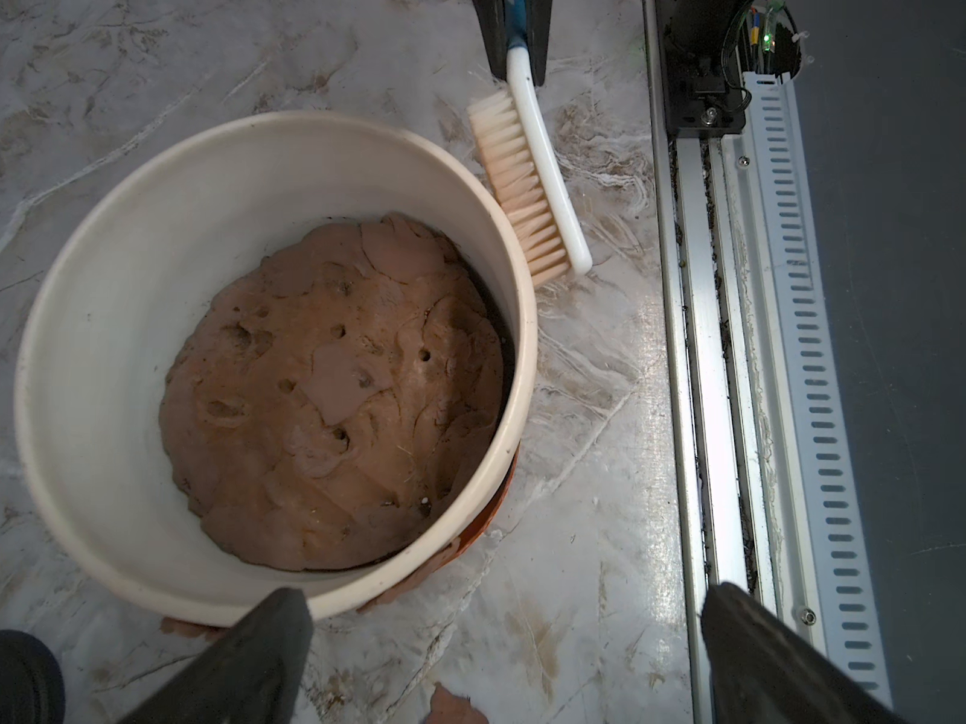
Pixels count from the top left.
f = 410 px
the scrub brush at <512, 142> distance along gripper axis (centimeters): 15
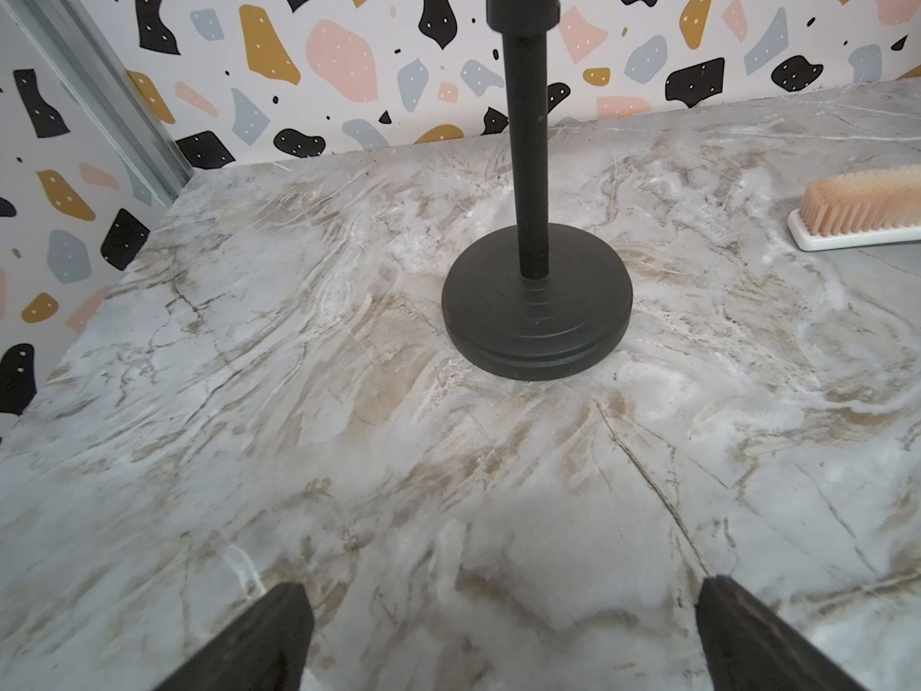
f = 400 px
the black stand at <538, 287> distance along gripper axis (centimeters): 16
